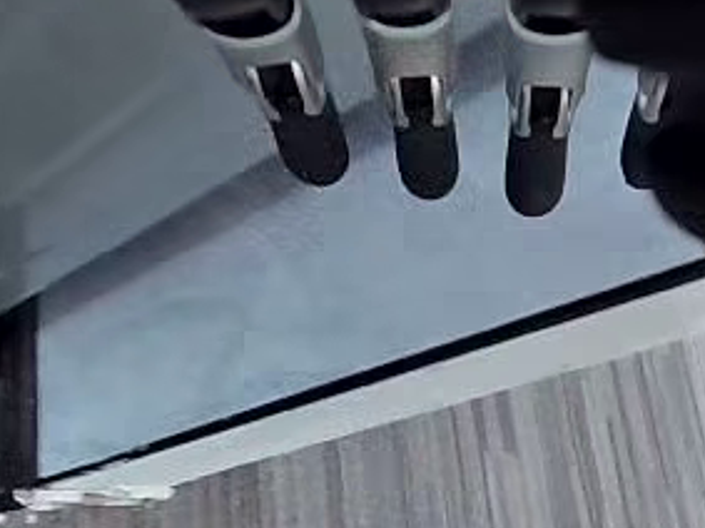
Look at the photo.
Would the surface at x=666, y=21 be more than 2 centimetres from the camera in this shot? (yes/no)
yes

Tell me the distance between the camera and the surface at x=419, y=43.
14.0 centimetres

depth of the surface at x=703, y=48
5.0 centimetres

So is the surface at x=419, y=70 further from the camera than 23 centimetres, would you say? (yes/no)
no

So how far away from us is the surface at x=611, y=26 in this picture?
5.7 centimetres

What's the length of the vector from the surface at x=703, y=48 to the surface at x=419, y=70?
10.6 centimetres

